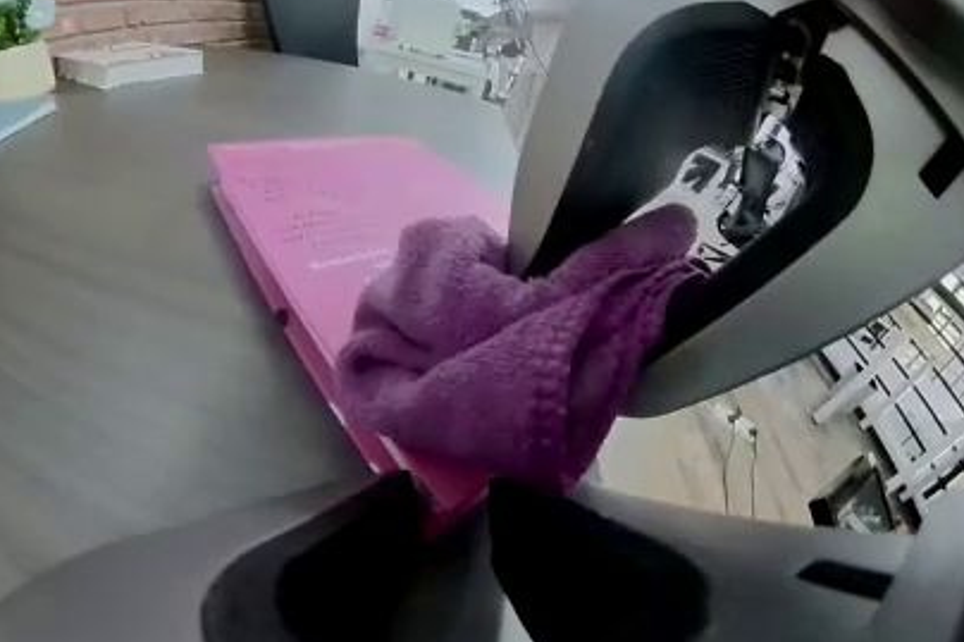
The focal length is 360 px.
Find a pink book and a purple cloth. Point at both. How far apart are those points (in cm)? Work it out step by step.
Pink book: at (318, 213), depth ≈ 16.4 cm
Purple cloth: at (492, 371), depth ≈ 7.7 cm
Offset in the image plane ≈ 9.0 cm
Depth offset = 16.4 − 7.7 = 8.7 cm
Distance = √(offset in the image plane² + depth offset²) = √(9.0² + 8.7²) = 12.5 cm
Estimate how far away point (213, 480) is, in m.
0.094
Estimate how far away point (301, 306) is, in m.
0.118
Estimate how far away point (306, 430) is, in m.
0.117
